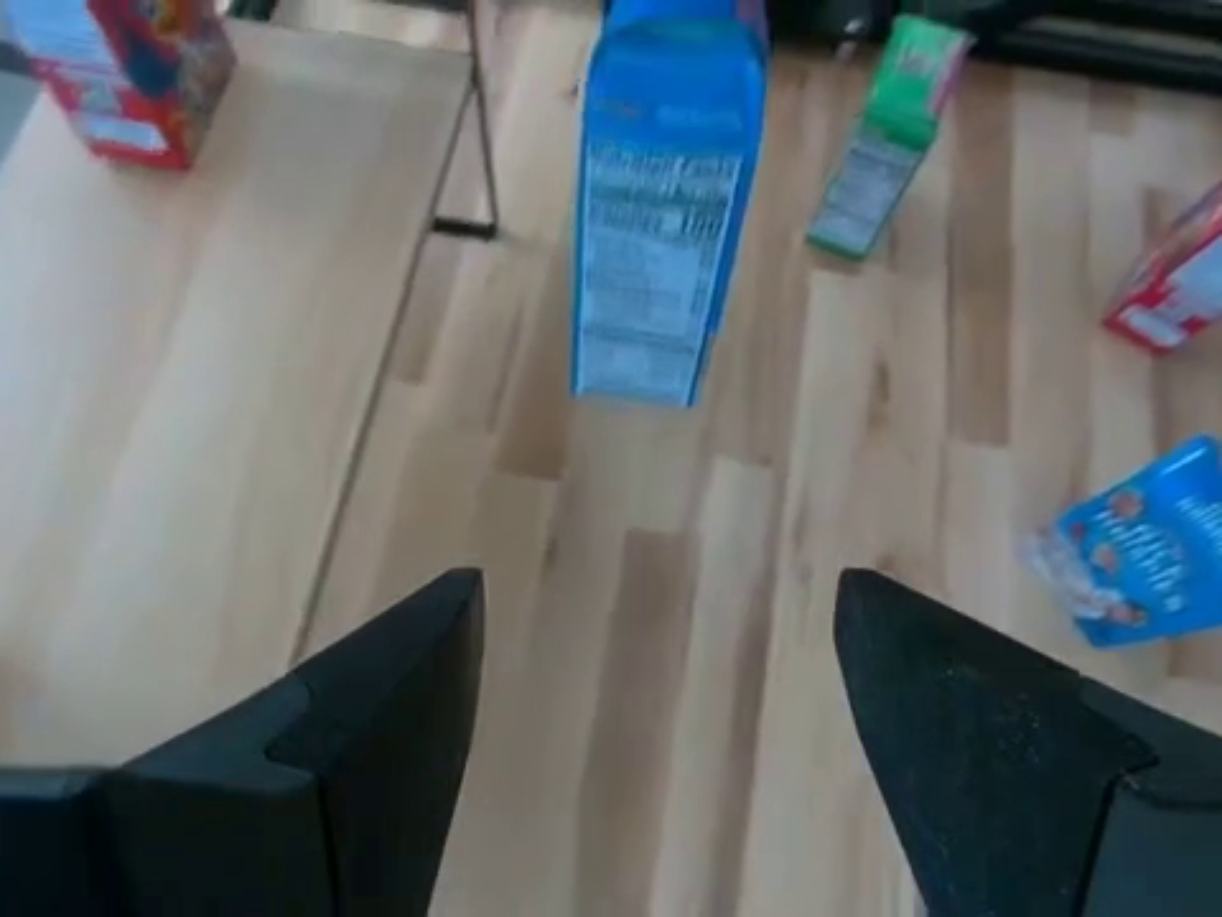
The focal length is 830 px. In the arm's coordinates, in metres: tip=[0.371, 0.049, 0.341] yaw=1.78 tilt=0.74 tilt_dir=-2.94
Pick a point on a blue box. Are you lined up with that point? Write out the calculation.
Blue box: at (678, 62)
Spot straight below the gripper: (613, 757)
Gap right in the picture ≈ 0.008 m
Gap up in the picture ≈ 0.120 m
Picture right, in the arm's axes = (cos(yaw), sin(yaw)) = (cos(1.78), sin(1.78)) = (-0.208, 0.978)
Picture up, in the arm's axes = (-sin(yaw), cos(yaw)) = (-0.978, -0.208)
Move = gap right * picture right + gap up * picture up = 0.008 * (-0.208, 0.978) + 0.120 * (-0.978, -0.208) = (-0.119, -0.017) m
Target = tip + move = (0.371, 0.049) + (-0.119, -0.017) = (0.252, 0.032) m
Length of the move = sqrt((-0.119)^2 + (-0.017)^2) = 0.120 m
Lined up (within 0.02 m)? 0.120 >= 0.02, so no
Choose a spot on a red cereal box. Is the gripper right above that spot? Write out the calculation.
Red cereal box: at (128, 54)
Spot straight below the gripper: (613, 757)
Gap right in the picture ≈ -0.190 m
Gap up in the picture ≈ 0.243 m
Picture right, in the arm's axes = (cos(yaw), sin(yaw)) = (cos(1.78), sin(1.78)) = (-0.208, 0.978)
Picture up, in the arm's axes = (-sin(yaw), cos(yaw)) = (-0.978, -0.208)
Move = gap right * picture right + gap up * picture up = -0.190 * (-0.208, 0.978) + 0.243 * (-0.978, -0.208) = (-0.198, -0.236) m
Target = tip + move = (0.371, 0.049) + (-0.198, -0.236) = (0.173, -0.187) m
Length of the move = sqrt((-0.198)^2 + (-0.236)^2) = 0.308 m
Lined up (within 0.02 m)? 0.308 >= 0.02, so no
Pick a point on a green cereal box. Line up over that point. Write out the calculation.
Green cereal box: at (892, 136)
Spot straight below the gripper: (613, 757)
Gap right in the picture ≈ 0.150 m
Gap up in the picture ≈ 0.309 m
Picture right, in the arm's axes = (cos(yaw), sin(yaw)) = (cos(1.78), sin(1.78)) = (-0.208, 0.978)
Picture up, in the arm's axes = (-sin(yaw), cos(yaw)) = (-0.978, -0.208)
Move = gap right * picture right + gap up * picture up = 0.150 * (-0.208, 0.978) + 0.309 * (-0.978, -0.208) = (-0.333, 0.082) m
Target = tip + move = (0.371, 0.049) + (-0.333, 0.082) = (0.038, 0.131) m
Length of the move = sqrt((-0.333)^2 + 0.082^2) = 0.343 m
Lined up before the move (within 0.02 m)? 0.343 >= 0.02, so no
